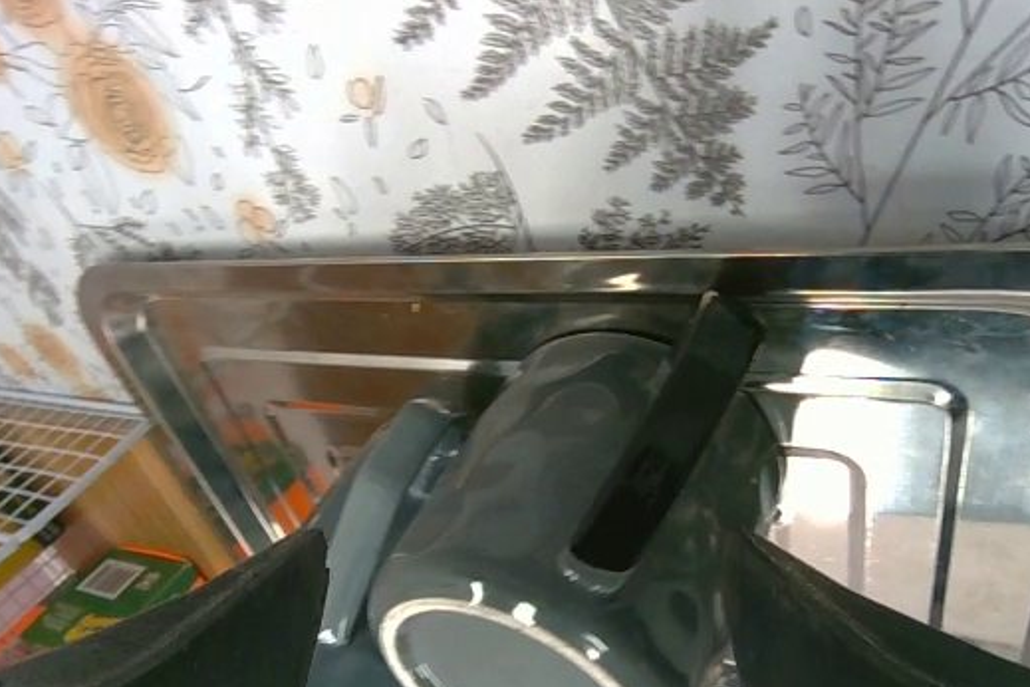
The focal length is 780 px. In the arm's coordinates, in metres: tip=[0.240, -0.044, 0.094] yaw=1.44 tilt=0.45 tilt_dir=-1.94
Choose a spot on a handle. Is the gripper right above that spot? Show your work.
Handle: pixel (661, 431)
Spot straight below the gripper: (594, 431)
Error right in the picture: about 0.016 m
Error up in the picture: about 0.014 m
Picture right, in the arm's axes = (cos(yaw), sin(yaw)) = (cos(1.44), sin(1.44)) = (0.130, 0.991)
Picture up, in the arm's axes = (-sin(yaw), cos(yaw)) = (-0.991, 0.130)
Move = error right * picture right + error up * picture up = 0.016 * (0.130, 0.991) + 0.014 * (-0.991, 0.130) = (-0.012, 0.018) m
New position = tip + move = (0.240, -0.044) + (-0.012, 0.018) = (0.228, -0.026) m
Distance to move = sqrt((-0.012)^2 + 0.018^2) = 0.022 m
Lined up (within 0.02 m)? 0.022 >= 0.02, so no
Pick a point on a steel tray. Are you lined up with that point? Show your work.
Steel tray: pixel (491, 284)
Spot straight below the gripper: (594, 431)
Error right in the picture: about -0.044 m
Error up in the picture: about 0.006 m
Picture right, in the arm's axes = (cos(yaw), sin(yaw)) = (cos(1.44), sin(1.44)) = (0.130, 0.991)
Picture up, in the arm's axes = (-sin(yaw), cos(yaw)) = (-0.991, 0.130)
Move = error right * picture right + error up * picture up = -0.044 * (0.130, 0.991) + 0.006 * (-0.991, 0.130) = (-0.012, -0.043) m
New position = tip + move = (0.240, -0.044) + (-0.012, -0.043) = (0.228, -0.087) m
Distance to move = sqrt((-0.012)^2 + (-0.043)^2) = 0.045 m
Lined up (within 0.02 m)? 0.045 >= 0.02, so no
